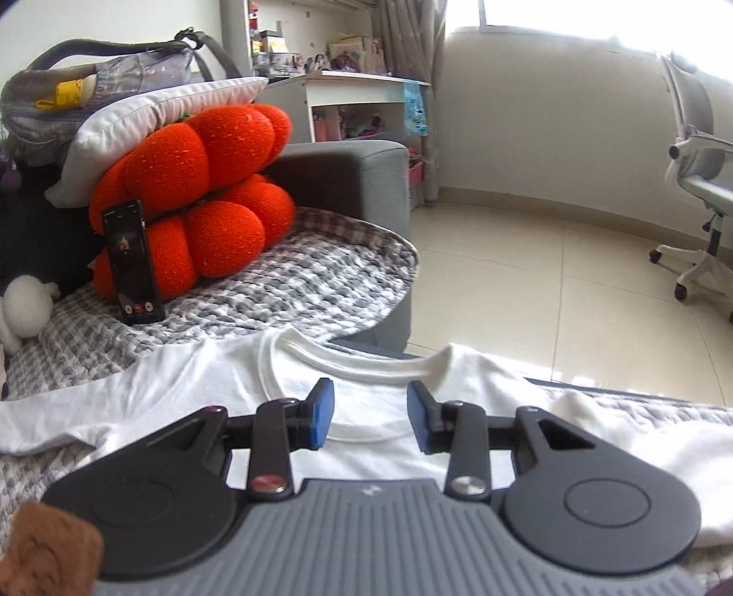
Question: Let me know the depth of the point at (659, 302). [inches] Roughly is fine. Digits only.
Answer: 37

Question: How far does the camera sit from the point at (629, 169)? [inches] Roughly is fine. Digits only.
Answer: 52

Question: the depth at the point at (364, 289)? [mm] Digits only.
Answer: 494

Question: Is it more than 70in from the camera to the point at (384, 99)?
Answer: No.

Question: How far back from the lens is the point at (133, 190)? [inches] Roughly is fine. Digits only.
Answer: 14

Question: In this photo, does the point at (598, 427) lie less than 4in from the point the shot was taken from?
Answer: No.

